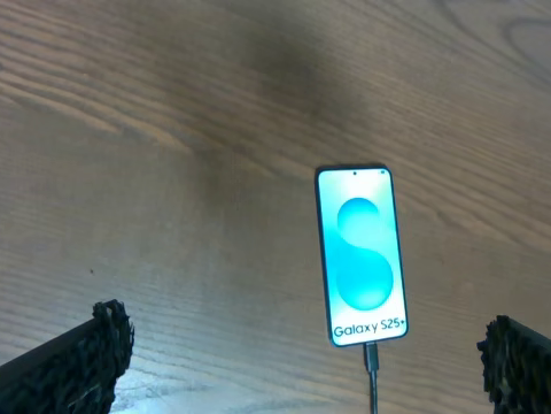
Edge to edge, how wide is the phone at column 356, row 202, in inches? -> about 3 inches
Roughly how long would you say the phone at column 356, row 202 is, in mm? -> about 158 millimetres
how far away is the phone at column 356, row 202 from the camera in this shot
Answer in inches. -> about 14 inches
